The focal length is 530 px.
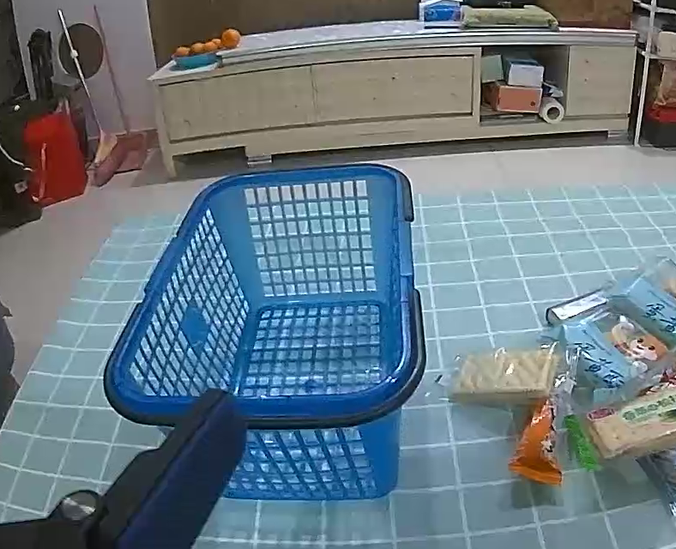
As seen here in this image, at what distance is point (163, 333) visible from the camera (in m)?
0.34

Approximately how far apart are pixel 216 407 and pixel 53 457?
15.02 inches

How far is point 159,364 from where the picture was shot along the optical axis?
32.5 cm

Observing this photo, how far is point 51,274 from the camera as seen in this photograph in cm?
145.2

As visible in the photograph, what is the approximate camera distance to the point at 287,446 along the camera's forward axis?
0.28 metres

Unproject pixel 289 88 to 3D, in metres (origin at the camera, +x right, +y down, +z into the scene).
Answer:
(-0.175, -0.593, 1.641)

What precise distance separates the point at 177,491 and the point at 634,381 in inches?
13.76

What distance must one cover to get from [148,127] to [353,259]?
74.60 inches

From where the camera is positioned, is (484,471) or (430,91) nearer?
(484,471)

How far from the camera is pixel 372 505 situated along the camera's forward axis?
0.33 m

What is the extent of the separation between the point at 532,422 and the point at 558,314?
4.70 inches

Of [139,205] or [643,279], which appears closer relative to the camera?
[643,279]

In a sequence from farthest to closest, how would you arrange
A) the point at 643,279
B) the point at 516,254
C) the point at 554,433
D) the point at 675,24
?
the point at 675,24 > the point at 516,254 > the point at 643,279 > the point at 554,433

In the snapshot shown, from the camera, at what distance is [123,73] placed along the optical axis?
76.01 inches

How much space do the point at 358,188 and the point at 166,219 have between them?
34.8cm

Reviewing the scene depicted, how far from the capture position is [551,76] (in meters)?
1.64

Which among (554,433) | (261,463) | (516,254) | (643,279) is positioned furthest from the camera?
(516,254)

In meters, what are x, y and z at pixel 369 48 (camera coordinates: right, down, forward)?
(0.076, -0.704, 1.550)

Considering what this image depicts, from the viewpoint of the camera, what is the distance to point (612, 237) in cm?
53.4

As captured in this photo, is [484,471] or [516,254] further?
[516,254]

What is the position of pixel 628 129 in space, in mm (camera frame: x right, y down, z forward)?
(1050, -532, 1671)

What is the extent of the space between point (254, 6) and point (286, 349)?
1.74m

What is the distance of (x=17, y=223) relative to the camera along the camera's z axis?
1735 millimetres
